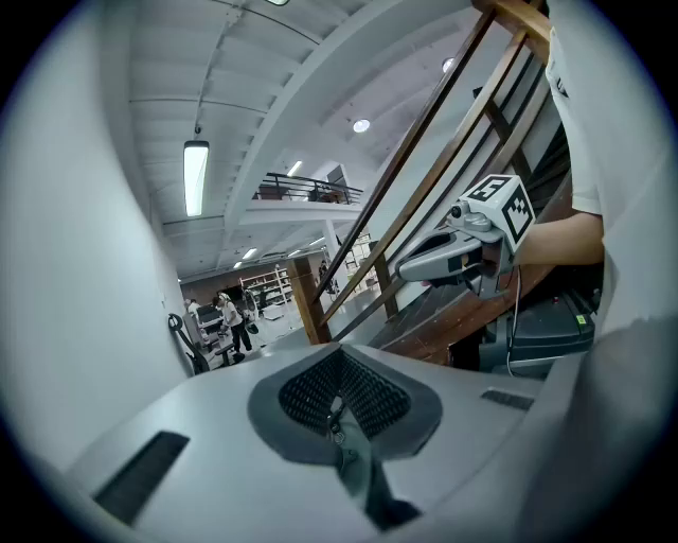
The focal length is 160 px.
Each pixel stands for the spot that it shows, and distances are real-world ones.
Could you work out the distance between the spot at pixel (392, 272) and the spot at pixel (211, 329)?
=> 5.47 meters
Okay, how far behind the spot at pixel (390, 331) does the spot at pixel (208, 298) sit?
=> 3.64 meters
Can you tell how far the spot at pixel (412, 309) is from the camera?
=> 1.60 meters
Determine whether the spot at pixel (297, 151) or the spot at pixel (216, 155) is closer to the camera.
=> the spot at pixel (216, 155)
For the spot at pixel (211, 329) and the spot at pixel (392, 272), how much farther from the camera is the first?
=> 1.77 meters
